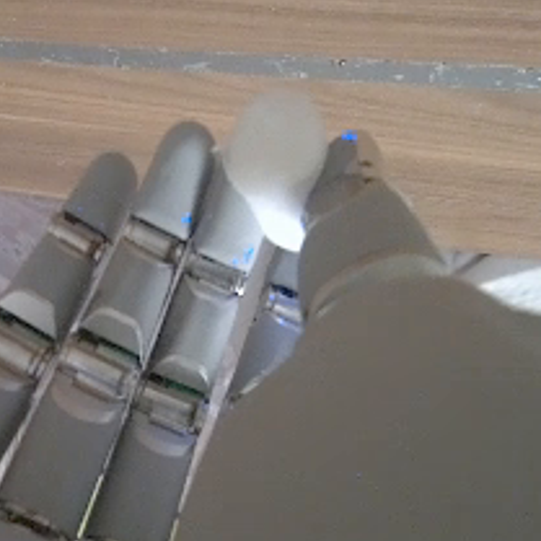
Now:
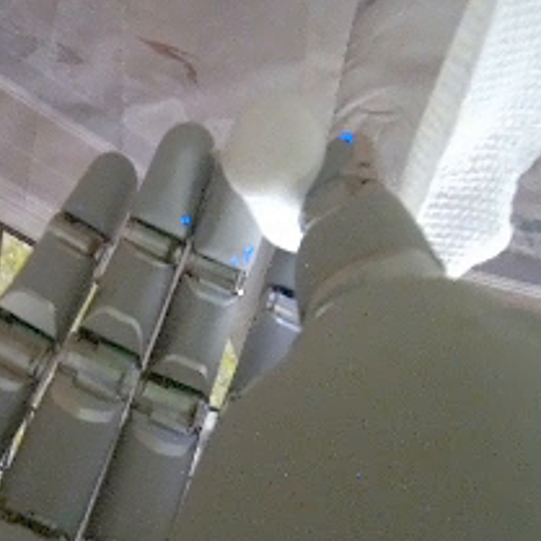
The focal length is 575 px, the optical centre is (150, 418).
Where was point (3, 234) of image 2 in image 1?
hidden
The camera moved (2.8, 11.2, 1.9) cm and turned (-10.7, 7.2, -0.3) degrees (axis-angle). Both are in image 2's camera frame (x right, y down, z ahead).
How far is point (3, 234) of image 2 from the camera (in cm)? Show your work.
Same point in image 1: hidden, so can't triangulate
Depth: about 54.4 cm
